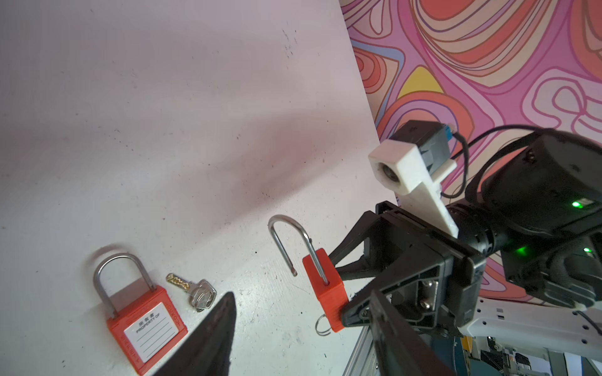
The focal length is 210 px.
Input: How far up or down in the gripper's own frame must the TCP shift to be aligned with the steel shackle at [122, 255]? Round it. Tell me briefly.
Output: The gripper should go 4 cm down.
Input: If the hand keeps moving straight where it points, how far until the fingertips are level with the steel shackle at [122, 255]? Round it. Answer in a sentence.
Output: Counting only the direction the gripper points, the steel shackle at [122, 255] is ahead of the jaw tips by 7 cm.
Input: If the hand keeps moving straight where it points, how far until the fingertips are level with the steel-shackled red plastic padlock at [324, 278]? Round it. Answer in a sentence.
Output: Counting only the direction the gripper points, the steel-shackled red plastic padlock at [324, 278] is ahead of the jaw tips by 4 cm.
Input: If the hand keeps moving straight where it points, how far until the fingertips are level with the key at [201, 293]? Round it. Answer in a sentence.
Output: Counting only the direction the gripper points, the key at [201, 293] is ahead of the jaw tips by 8 cm.
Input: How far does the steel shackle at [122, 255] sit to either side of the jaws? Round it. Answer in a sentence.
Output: Centering the tool tip on the steel shackle at [122, 255] calls for a sideways translation of 14 cm left.
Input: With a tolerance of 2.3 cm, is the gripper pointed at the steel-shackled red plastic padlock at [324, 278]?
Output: No.
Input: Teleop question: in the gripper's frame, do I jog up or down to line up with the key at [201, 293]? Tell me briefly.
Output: Move the gripper down.
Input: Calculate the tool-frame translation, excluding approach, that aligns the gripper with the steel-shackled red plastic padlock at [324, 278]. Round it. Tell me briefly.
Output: You'd move 2 cm right and 4 cm down.
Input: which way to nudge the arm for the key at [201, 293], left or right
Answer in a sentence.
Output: Horizontally, the key at [201, 293] is offset from the gripper to the left.
